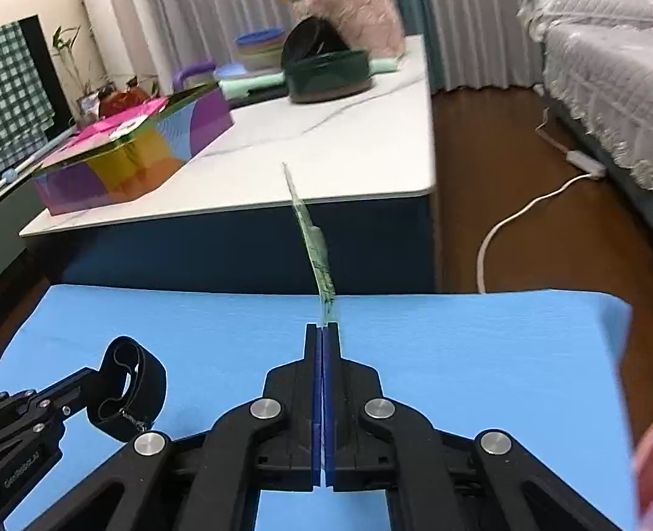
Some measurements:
depth at point 5,164: 108 cm
point 276,246 distance to camera: 32 cm
far object point 149,374 vs point 103,32: Point 103,32
point 356,433 depth value: 8 cm
camera depth of point 232,93: 68 cm
point 497,249 distance to camera: 79 cm
